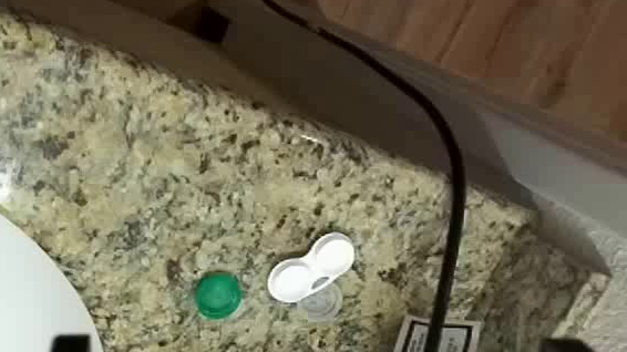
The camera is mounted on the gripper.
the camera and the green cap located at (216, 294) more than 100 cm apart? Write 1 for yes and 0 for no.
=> 0
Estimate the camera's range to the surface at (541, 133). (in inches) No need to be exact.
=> around 25 in
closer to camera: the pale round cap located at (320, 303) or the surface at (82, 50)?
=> the surface at (82, 50)
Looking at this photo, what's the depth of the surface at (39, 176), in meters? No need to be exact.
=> around 0.48 m
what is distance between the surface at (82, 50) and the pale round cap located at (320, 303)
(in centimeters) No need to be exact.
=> around 25 cm
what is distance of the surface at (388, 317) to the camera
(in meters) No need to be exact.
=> around 0.62 m
